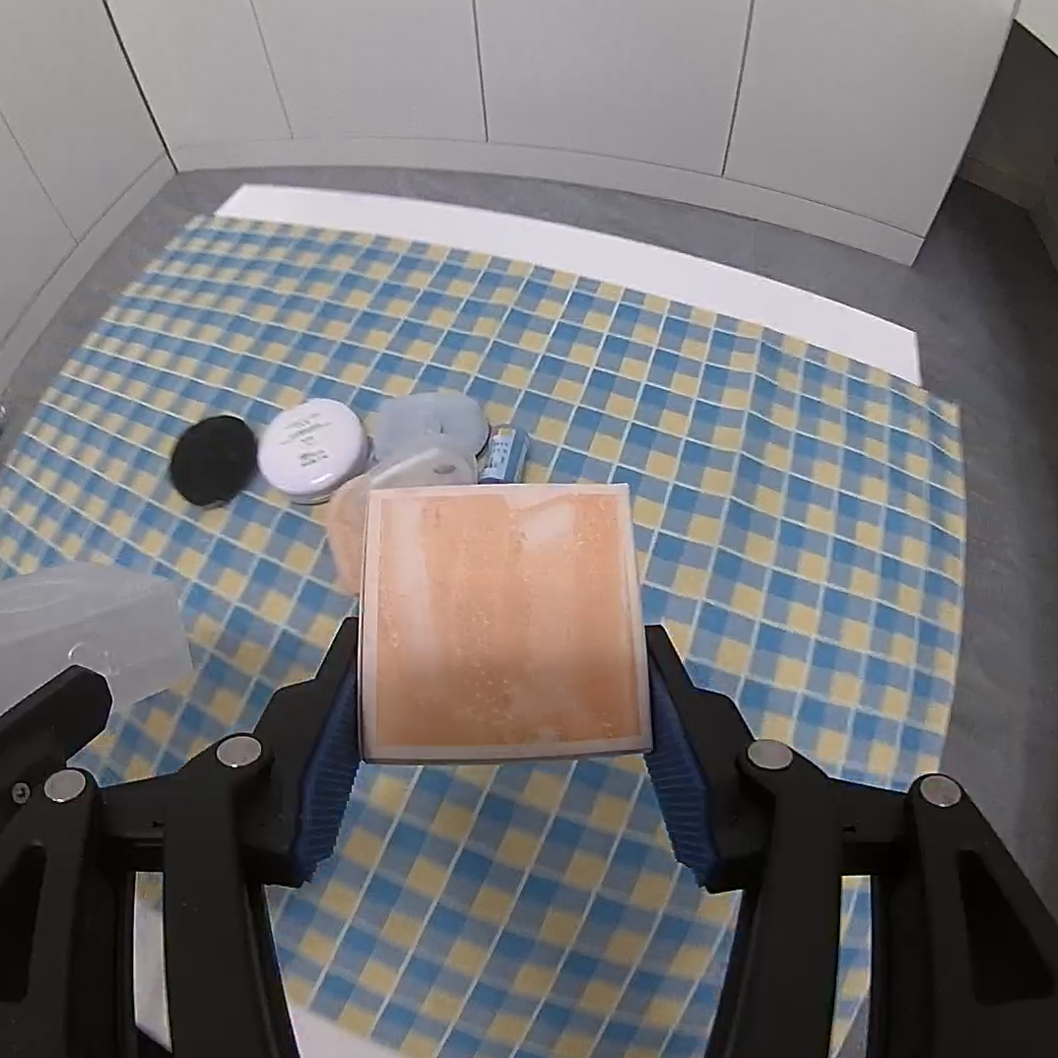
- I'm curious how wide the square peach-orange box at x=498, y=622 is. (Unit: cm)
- 4.9 centimeters
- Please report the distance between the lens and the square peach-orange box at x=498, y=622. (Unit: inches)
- 4.0 inches
